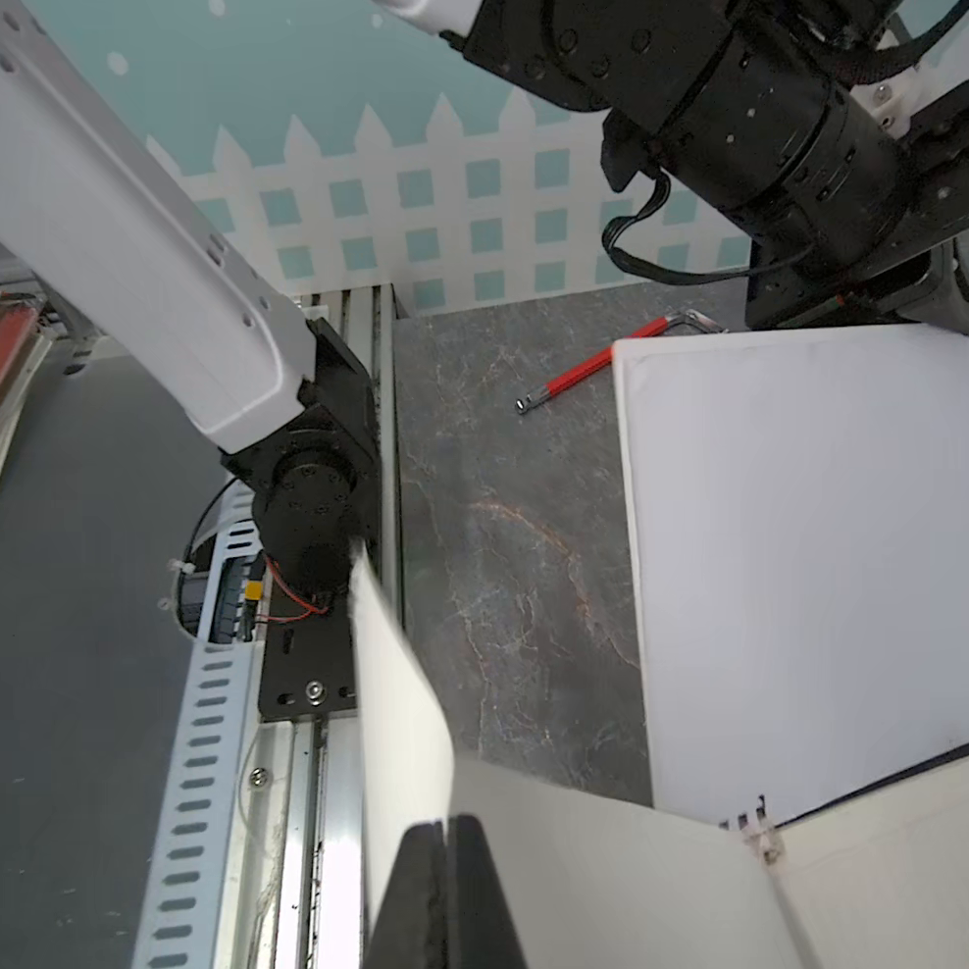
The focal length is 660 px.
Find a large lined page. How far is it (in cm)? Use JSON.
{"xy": [847, 603], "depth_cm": 29.6}
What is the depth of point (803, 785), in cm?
29.2
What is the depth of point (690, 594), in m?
0.272
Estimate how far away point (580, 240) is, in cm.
61.4
